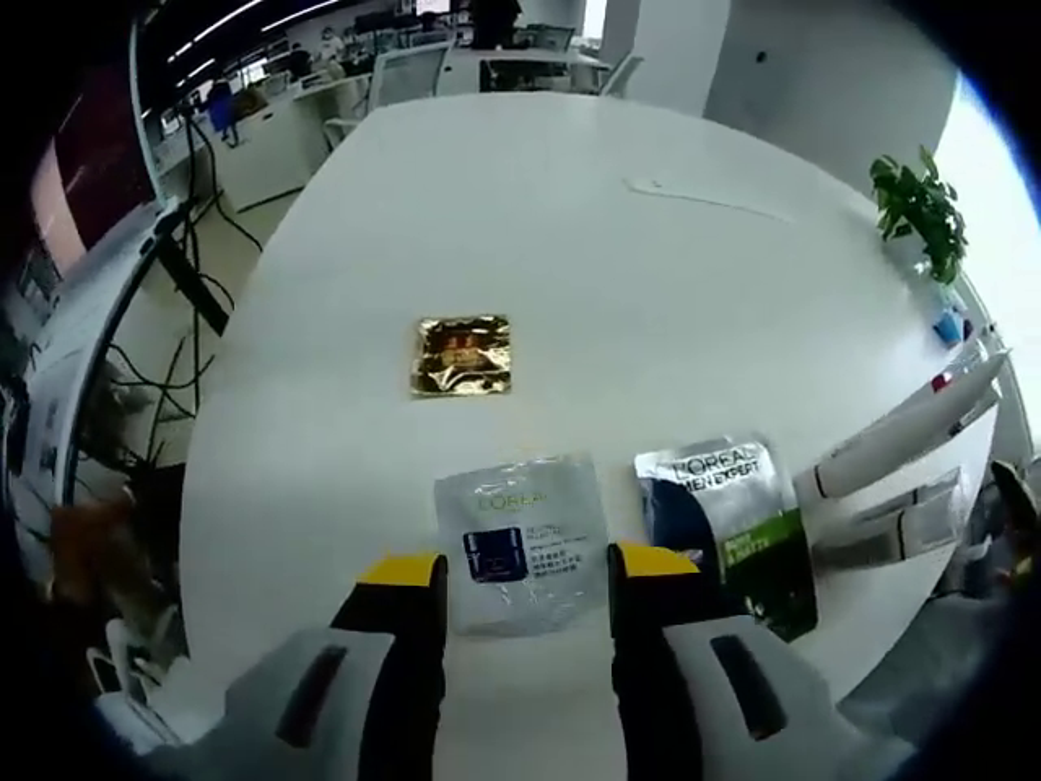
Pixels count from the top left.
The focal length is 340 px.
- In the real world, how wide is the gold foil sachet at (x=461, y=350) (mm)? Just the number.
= 62
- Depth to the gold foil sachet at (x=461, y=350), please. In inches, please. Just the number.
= 8.8
